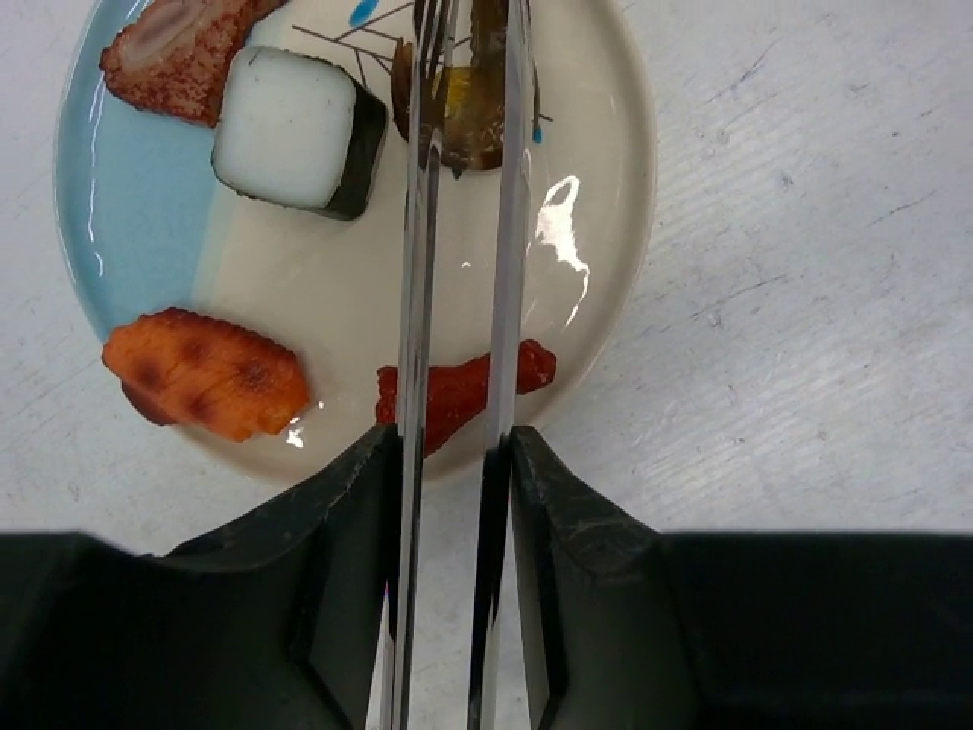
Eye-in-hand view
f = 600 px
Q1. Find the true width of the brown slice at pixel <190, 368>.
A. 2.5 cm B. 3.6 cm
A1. B

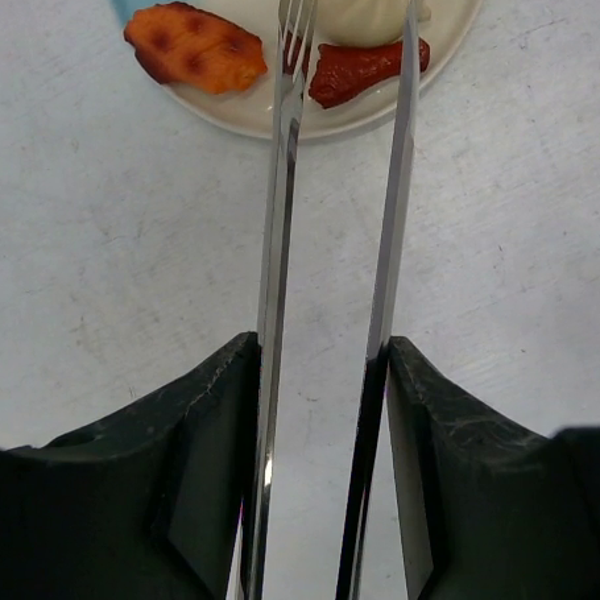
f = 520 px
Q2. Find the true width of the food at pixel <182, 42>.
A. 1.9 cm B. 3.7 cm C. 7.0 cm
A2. B

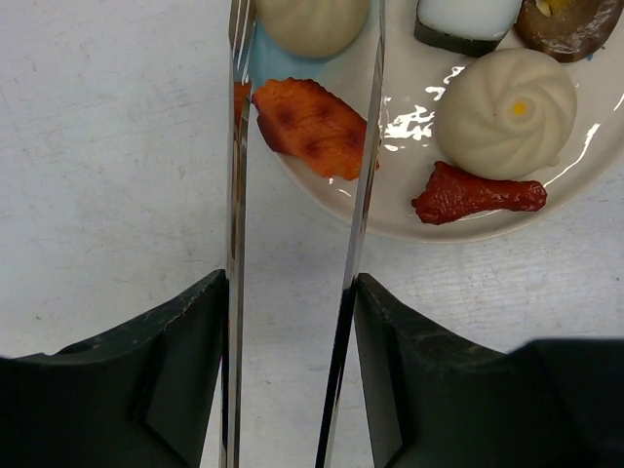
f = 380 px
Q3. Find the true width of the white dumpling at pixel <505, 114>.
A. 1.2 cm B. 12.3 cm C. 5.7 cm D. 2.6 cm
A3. C

